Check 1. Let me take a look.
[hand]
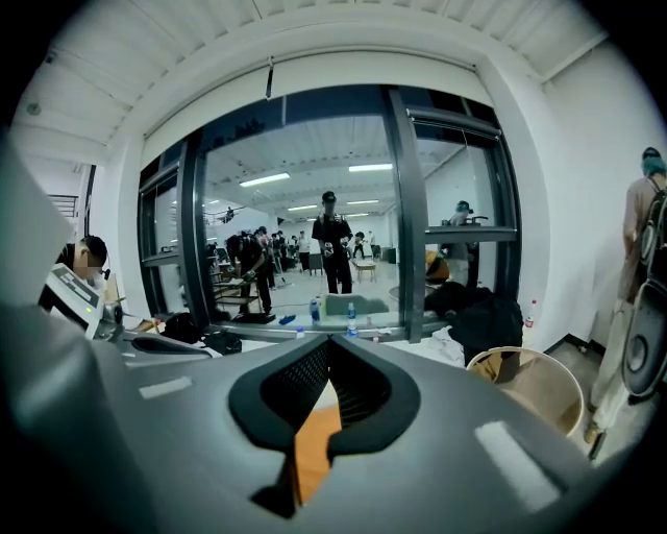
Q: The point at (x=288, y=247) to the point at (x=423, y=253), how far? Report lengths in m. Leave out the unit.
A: 4.85
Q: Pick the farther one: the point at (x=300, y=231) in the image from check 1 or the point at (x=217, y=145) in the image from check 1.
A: point at (x=300, y=231) in the image from check 1
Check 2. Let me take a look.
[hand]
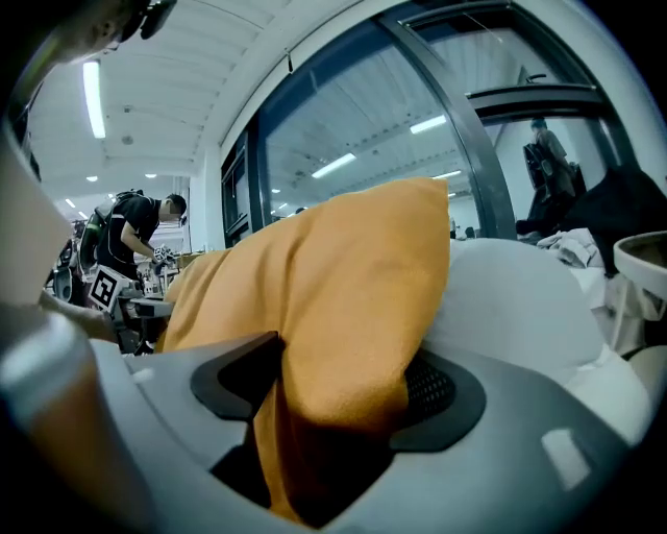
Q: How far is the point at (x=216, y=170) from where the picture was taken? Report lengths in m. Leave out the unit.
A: 1.82
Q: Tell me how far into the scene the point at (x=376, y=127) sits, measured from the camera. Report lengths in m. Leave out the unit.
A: 2.48
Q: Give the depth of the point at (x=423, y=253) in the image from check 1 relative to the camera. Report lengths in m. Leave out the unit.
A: 0.80
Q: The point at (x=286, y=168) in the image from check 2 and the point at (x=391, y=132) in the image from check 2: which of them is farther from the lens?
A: point at (x=286, y=168) in the image from check 2
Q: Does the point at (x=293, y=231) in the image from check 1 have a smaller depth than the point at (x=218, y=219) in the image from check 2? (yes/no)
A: no
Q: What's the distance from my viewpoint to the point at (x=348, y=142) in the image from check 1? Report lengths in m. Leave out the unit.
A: 2.45
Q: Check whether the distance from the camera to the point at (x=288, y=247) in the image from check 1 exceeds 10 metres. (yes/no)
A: no
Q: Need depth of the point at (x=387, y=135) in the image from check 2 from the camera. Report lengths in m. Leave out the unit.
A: 2.63
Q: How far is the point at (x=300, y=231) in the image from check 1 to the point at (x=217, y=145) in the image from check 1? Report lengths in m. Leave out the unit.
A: 4.03
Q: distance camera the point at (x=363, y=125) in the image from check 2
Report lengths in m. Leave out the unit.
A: 2.42
